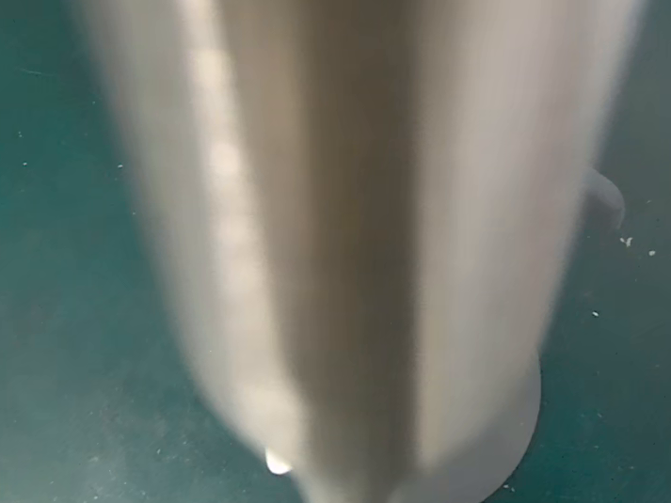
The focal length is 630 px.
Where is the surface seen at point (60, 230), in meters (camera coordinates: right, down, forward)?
(-0.167, -0.012, 0.391)

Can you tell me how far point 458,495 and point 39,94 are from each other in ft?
1.163

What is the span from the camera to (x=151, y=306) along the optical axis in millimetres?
369

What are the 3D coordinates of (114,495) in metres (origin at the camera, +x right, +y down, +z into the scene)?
(-0.113, 0.117, 0.331)

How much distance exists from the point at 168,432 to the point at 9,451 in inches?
3.34

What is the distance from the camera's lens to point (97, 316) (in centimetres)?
36.8

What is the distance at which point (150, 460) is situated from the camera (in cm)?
33.7

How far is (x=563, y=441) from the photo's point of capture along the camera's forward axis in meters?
0.327

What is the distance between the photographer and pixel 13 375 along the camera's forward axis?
358mm

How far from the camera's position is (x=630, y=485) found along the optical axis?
0.318m

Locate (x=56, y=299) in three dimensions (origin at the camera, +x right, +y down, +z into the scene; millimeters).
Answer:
(-161, 26, 374)

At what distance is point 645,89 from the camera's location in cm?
40.5

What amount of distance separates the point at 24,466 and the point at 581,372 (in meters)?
0.299

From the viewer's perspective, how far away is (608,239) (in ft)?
1.208

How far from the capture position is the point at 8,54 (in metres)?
0.445
